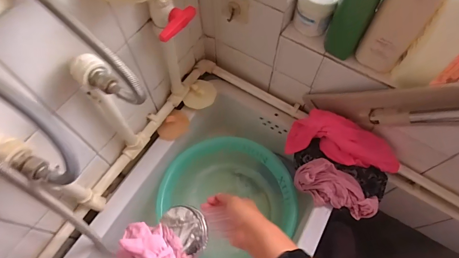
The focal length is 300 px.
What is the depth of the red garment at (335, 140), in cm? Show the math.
Endpoints: (286, 140), (399, 163)
Physical size ≈ 24.8 cm
Size in the image = √((399 − 286)² + (163 − 140)²) = 115 px
Depth = focal length × physical size / size in the image = 300 × 24.8 / 115 = 64.7 cm
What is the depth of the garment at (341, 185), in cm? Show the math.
Endpoints: (298, 167), (372, 216)
Physical size ≈ 18.6 cm
Size in the image = √((372 − 298)² + (216 − 167)²) = 89 px
Depth = focal length × physical size / size in the image = 300 × 18.6 / 89 = 62.7 cm
